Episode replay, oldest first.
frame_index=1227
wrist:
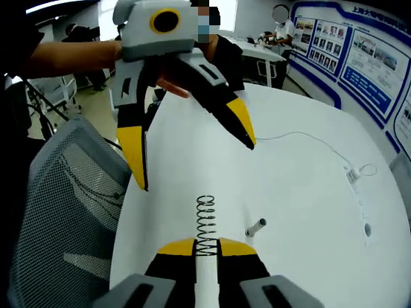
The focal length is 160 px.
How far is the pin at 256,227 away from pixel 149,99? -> 221.8 cm
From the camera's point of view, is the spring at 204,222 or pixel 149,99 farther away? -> pixel 149,99
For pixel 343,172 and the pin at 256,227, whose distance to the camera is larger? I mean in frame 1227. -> pixel 343,172
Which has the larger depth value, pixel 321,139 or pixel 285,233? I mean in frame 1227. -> pixel 321,139
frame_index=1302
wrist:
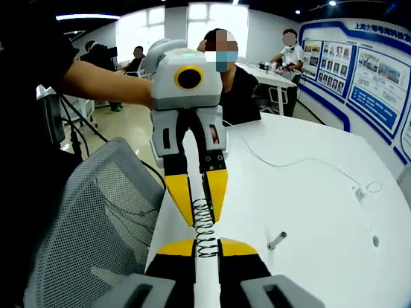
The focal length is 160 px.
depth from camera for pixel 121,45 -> 354.7 cm
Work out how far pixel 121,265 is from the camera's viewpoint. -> 21.5 cm
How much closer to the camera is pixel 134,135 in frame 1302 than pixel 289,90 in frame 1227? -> 77.1 cm
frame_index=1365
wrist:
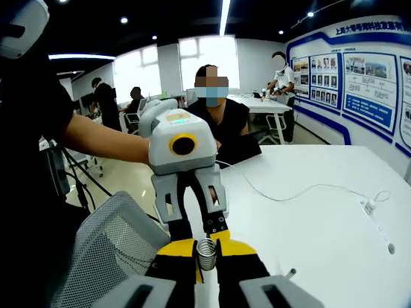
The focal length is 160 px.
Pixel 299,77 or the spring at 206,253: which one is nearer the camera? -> the spring at 206,253
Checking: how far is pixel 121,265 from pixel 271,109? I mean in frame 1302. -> 266.3 cm
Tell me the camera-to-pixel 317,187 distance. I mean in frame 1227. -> 29.8 cm
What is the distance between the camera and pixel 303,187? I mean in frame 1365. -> 43.2 cm
